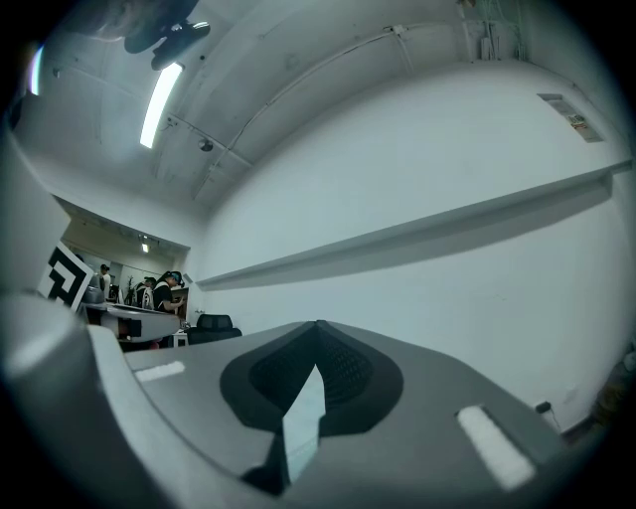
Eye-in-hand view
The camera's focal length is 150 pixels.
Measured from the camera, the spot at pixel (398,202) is 66.4 cm away.
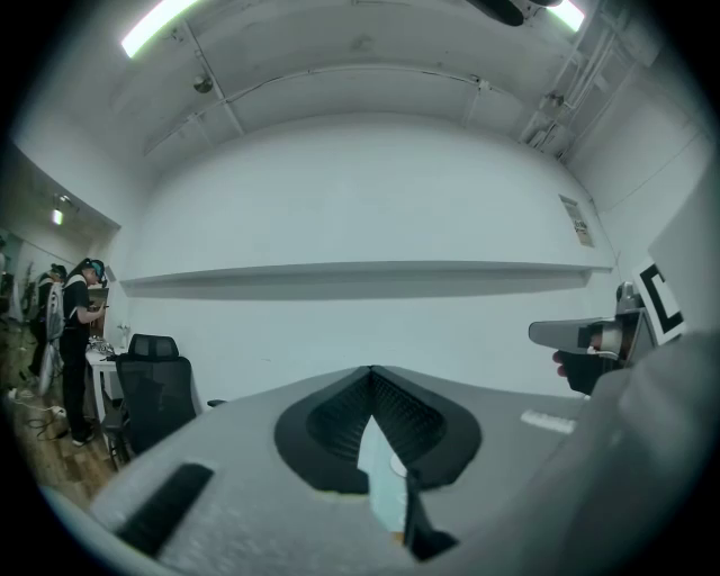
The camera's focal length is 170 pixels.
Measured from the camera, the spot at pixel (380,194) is 90.6 cm away.
